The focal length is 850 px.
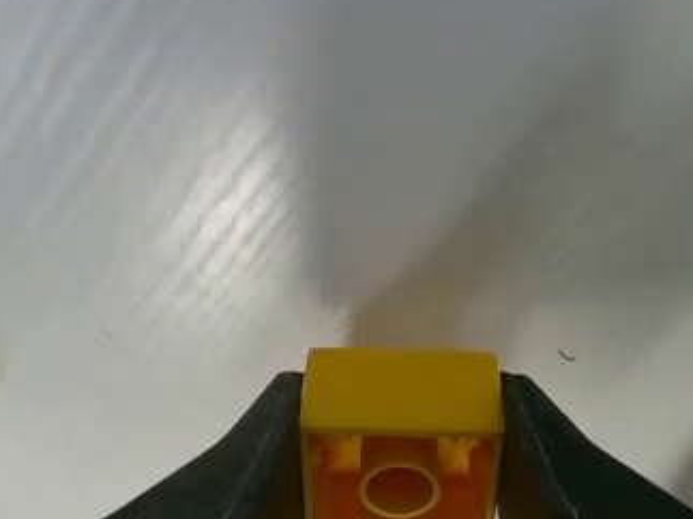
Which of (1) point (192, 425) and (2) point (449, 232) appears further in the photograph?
(1) point (192, 425)

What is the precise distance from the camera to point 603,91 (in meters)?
0.14

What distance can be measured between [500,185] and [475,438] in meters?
0.05

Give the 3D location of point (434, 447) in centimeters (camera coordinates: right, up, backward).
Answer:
(1.4, -3.0, -13.3)

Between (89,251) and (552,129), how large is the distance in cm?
8.9

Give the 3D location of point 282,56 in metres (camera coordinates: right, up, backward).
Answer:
(-0.011, 0.034, -0.144)

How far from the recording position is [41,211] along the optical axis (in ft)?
0.53

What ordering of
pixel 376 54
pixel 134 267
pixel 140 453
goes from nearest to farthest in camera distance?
1. pixel 376 54
2. pixel 134 267
3. pixel 140 453

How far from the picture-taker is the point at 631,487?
90 mm

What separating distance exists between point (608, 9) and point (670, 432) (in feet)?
0.30

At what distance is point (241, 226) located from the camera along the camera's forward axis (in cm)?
15.9

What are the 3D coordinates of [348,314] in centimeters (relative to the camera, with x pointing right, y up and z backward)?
(0.1, -1.1, -16.7)

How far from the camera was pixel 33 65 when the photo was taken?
0.15 m

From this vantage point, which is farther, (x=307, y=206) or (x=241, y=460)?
(x=307, y=206)

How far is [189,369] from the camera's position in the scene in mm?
175

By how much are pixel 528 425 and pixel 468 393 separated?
0.02 metres

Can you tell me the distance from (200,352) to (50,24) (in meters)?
0.07

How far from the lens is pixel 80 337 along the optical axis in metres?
0.17

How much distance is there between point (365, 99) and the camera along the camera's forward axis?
14.7 centimetres

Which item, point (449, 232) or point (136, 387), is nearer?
point (449, 232)

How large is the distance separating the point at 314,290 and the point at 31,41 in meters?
0.07

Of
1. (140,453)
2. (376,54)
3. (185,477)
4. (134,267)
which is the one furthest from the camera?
(140,453)

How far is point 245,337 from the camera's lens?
0.560 ft
